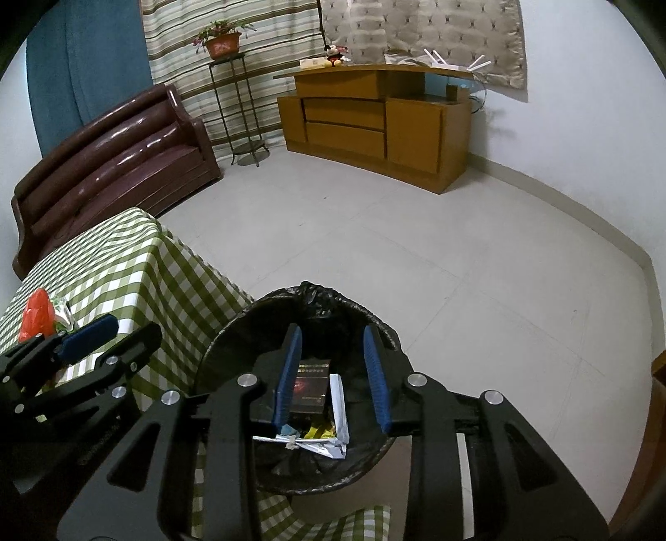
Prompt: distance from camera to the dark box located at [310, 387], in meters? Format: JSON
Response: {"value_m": 0.274}

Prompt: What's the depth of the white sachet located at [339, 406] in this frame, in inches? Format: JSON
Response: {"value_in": 9.6}

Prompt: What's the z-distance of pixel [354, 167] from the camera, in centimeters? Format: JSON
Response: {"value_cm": 150.7}

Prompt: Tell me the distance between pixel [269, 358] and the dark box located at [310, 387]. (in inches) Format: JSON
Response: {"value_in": 8.3}

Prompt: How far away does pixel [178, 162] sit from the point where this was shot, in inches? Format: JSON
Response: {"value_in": 54.2}

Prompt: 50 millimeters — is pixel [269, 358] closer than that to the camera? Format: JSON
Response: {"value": false}

